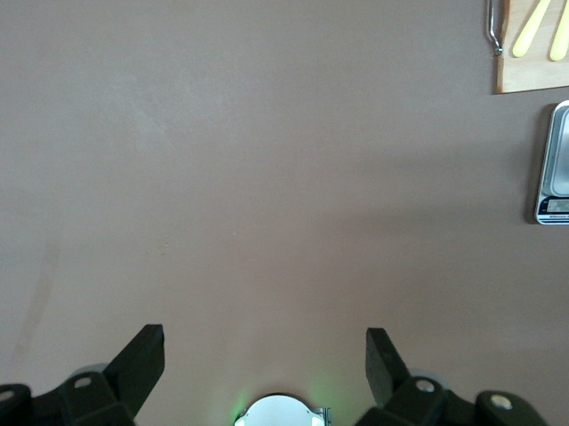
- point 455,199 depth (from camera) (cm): 60.1
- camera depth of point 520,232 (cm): 61.4
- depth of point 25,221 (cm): 62.6
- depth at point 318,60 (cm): 54.7
